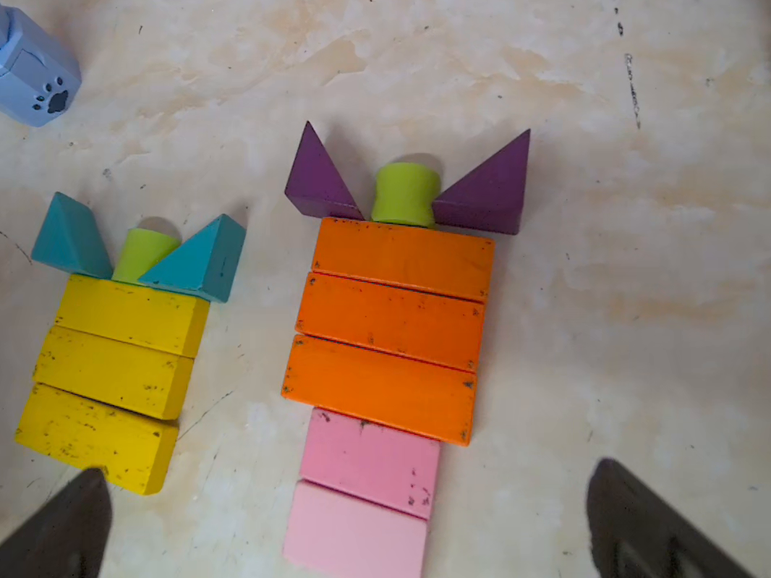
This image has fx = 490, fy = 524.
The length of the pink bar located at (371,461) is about 6 centimetres.
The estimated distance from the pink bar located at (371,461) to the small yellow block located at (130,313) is 15 centimetres.
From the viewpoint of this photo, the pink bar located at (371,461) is 21 centimetres away.
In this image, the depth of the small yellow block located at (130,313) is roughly 27 centimetres.
